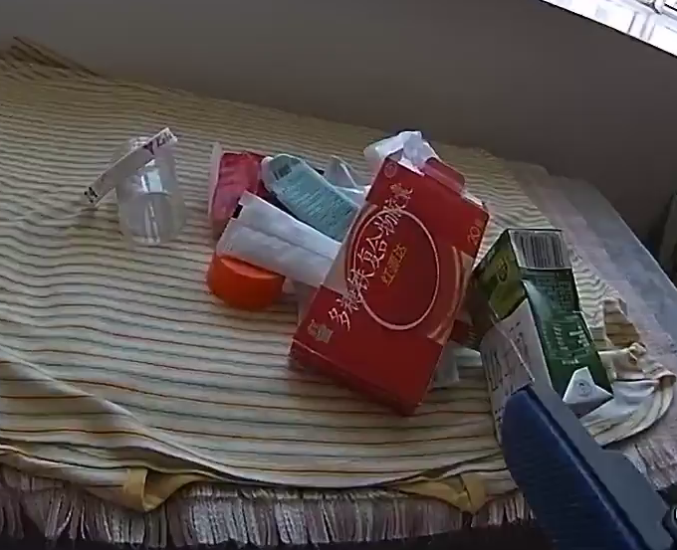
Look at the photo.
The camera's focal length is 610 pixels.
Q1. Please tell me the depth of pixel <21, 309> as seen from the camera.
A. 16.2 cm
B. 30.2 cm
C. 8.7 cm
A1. B. 30.2 cm

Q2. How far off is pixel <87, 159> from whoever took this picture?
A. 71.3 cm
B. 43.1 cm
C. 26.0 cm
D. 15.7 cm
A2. B. 43.1 cm

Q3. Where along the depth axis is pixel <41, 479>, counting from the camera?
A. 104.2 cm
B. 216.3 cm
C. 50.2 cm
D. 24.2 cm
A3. D. 24.2 cm

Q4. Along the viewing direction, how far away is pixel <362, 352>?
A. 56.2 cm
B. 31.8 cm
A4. B. 31.8 cm

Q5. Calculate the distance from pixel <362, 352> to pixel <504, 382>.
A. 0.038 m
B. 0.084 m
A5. B. 0.084 m

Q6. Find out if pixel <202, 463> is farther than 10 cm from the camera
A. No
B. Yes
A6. B. Yes

